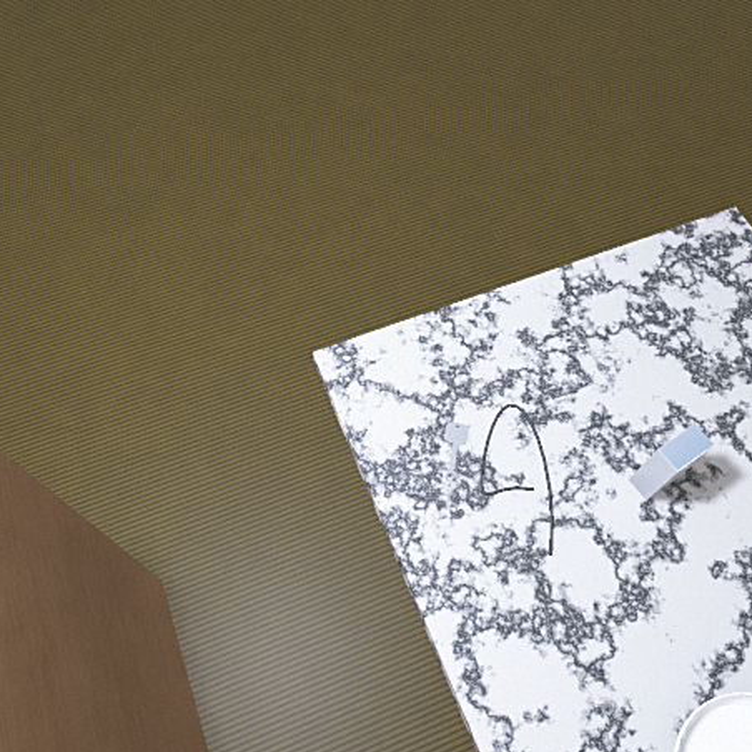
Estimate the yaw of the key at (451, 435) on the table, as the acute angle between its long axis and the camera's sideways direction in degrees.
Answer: 80
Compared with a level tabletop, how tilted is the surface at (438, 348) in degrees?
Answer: 0
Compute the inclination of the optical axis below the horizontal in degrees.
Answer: 62
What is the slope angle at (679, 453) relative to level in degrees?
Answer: 0
